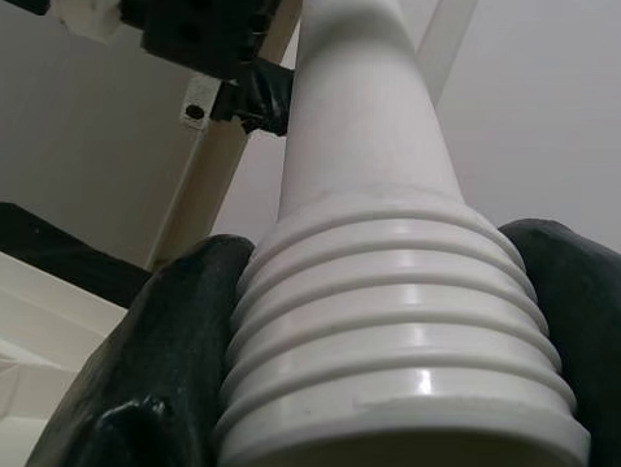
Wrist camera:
Let me know the depth of pixel column 179, row 20. Give it in cm. Digits only.
Answer: 11.6
I want to know how far pixel column 398, row 279 is from pixel column 289, row 302. Give it in cm. Digits only.
Answer: 1.3
closer to camera: pixel column 407, row 250 or pixel column 200, row 65?
Answer: pixel column 407, row 250
Does pixel column 398, row 279 lie beyond 13 cm of the camera?
Answer: No.
How far does pixel column 289, row 302 lie from the point of view of this shot? Give it in cm. Digits only.
Answer: 6.4
Calculate the distance from pixel column 200, row 65 to pixel column 179, row 20. Give it in cm. Digits only.
Answer: 1.5
